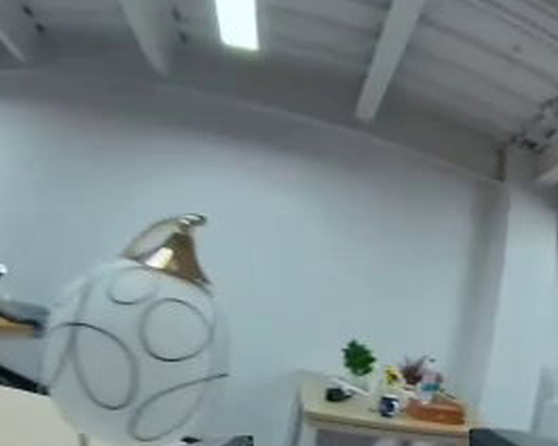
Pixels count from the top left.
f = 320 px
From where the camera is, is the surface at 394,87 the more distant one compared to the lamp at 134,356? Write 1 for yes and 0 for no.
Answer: 1
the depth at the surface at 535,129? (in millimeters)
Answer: 2115
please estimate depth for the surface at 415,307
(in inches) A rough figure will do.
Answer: 86
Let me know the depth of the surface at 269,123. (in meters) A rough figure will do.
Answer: 2.59
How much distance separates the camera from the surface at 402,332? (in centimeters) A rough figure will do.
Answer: 213
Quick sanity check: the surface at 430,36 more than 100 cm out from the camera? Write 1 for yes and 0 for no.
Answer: 1
